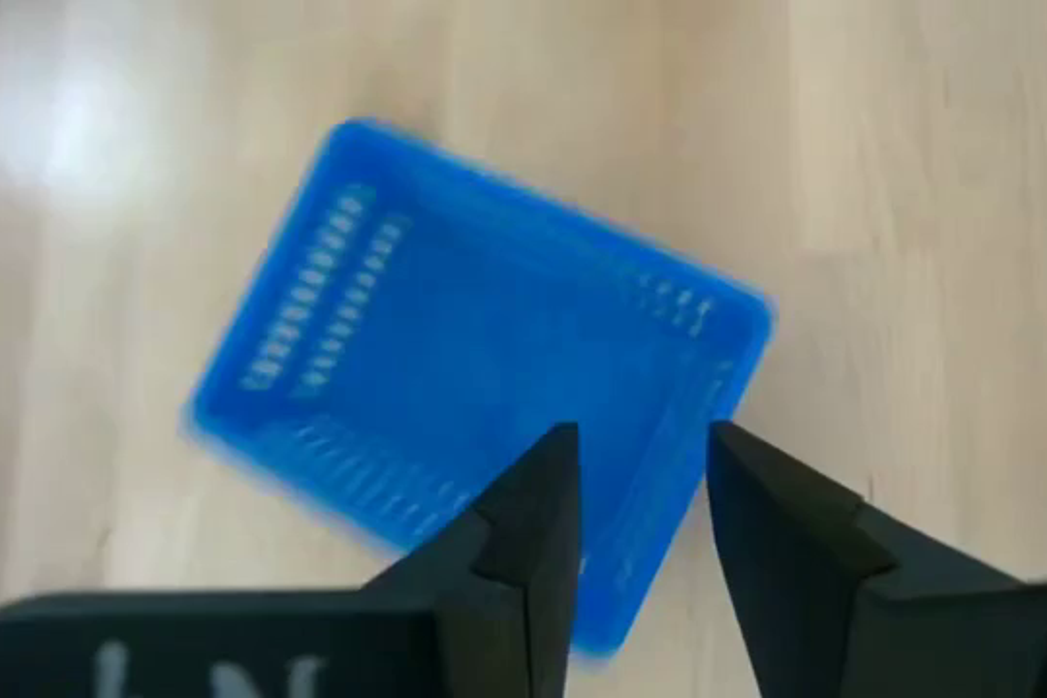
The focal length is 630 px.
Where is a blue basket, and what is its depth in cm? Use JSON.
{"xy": [464, 318], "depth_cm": 24.8}
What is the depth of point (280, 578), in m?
0.244
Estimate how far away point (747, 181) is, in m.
0.240
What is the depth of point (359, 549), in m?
0.241
